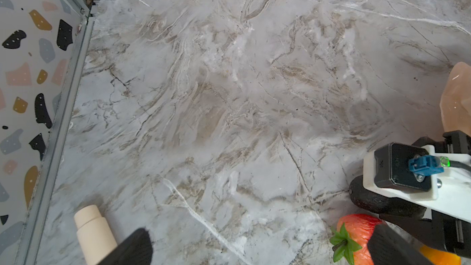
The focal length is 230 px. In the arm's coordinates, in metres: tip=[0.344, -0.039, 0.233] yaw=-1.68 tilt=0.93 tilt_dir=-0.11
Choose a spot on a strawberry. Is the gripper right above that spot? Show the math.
Strawberry: pixel (355, 229)
Spot straight below the gripper: (257, 231)
Gap right in the image ≈ 0.111 m
Gap up in the image ≈ 0.001 m
Image right, in the arm's axes = (cos(yaw), sin(yaw)) = (cos(-1.68), sin(-1.68)) = (-0.109, -0.994)
Image up, in the arm's axes = (-sin(yaw), cos(yaw)) = (0.994, -0.109)
Move = gap right · image right + gap up · image up = 0.111 · (-0.109, -0.994) + 0.001 · (0.994, -0.109) = (-0.011, -0.110) m
Goal = tip + move = (0.344, -0.039) + (-0.011, -0.110) = (0.333, -0.149) m
Length of the move = √((-0.011)² + (-0.110)²) = 0.111 m
Lined up (within 0.02 m)? 0.111 ≥ 0.02, so no
